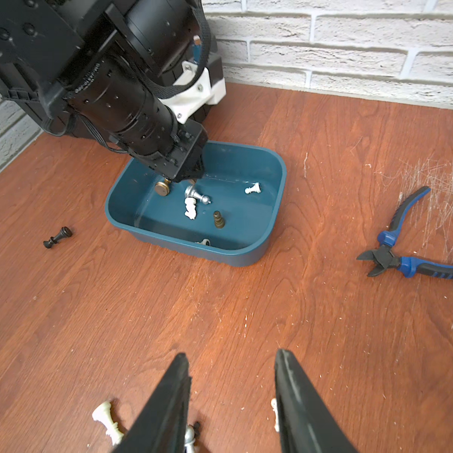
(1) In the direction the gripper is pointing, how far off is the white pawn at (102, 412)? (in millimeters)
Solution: 97mm
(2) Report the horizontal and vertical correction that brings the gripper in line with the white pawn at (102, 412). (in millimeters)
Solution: 146mm left; 207mm down
